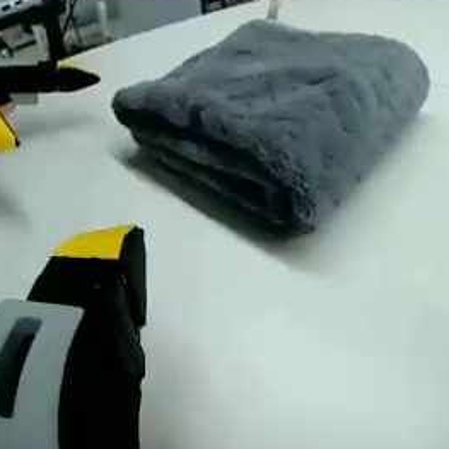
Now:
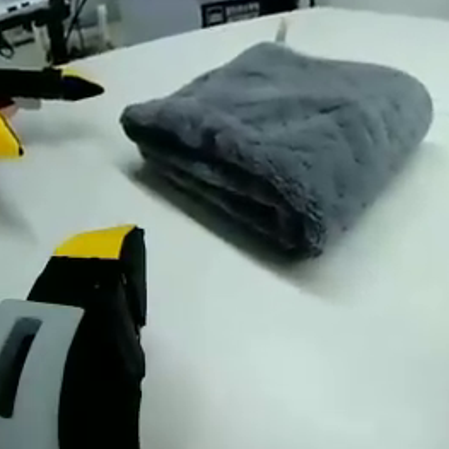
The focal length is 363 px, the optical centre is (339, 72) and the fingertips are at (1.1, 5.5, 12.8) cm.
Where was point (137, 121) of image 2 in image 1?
[127, 105]
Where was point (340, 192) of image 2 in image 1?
[327, 162]
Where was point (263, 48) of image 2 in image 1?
[254, 26]
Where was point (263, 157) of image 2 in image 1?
[246, 130]
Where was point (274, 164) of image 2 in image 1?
[258, 137]
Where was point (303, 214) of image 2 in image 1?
[290, 187]
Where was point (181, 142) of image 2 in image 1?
[168, 121]
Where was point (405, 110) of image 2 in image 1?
[397, 77]
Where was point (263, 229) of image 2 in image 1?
[250, 205]
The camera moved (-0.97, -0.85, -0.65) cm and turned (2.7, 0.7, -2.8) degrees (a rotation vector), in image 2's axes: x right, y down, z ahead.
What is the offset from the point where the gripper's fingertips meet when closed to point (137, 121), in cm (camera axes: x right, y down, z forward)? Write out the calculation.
Same point in image 1: (127, 105)
Lens distortion: too large to triangulate
Depth by eye: about 22.1 cm
Right of the camera: about -14.0 cm
Down from the camera: about 3.4 cm
From the fingertips = (right, down, depth) - fingertips = (-14.0, 3.4, 22.1) - (1.1, 5.5, 12.8) = (-15.1, -2.1, 9.3) cm
If I closed now, would that point be between the fingertips? no
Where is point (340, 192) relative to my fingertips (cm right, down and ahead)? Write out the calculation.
Same point in image 1: (327, 162)
Lens distortion: small
With the camera's turn undone = (327, 162) rotated by (-2.7, -0.7, 2.8) degrees = (318, 180)
Parallax in x = 318 - 340 = -22 px
Pixels from centre = 318 - 339 = -21 px
Depth = (focal length * move right - pixels from centre * move ahead) / parallax = (363 * (-0.97) - (-21) * (-0.65)) / (-22) = (-352.11 - 13.65) / (-22) = -365.76 / (-22) = 16.6 cm
Right of the camera: about 0.0 cm
Down from the camera: about 5.7 cm
From the fingertips = (right, down, depth) - fingertips = (0.0, 5.7, 16.6) - (1.1, 5.5, 12.8) = (-1.1, 0.2, 3.8) cm
If I closed now, would that point be between the fingertips? no
